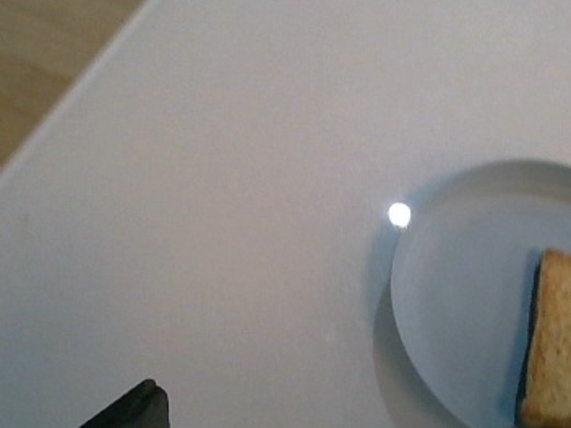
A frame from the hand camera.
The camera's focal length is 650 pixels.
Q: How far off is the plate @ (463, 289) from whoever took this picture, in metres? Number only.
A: 0.392
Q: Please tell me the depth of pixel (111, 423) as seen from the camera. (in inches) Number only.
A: 3.4
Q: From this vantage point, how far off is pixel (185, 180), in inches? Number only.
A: 17.8
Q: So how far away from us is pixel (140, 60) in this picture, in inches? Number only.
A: 20.3
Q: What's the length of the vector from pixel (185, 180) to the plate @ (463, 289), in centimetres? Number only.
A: 19.8
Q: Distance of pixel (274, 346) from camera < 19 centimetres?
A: No.
